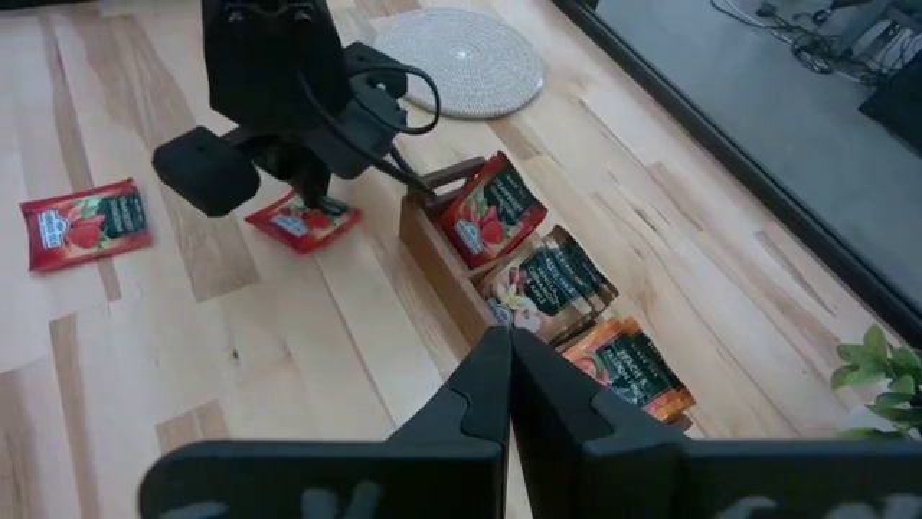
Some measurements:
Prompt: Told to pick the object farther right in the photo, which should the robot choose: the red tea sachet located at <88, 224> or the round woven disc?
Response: the round woven disc

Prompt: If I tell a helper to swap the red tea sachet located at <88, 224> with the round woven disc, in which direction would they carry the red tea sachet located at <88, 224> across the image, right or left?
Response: right

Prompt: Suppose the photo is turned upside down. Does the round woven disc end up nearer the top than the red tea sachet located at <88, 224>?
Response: no

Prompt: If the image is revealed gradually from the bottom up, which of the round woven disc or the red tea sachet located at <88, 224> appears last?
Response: the round woven disc

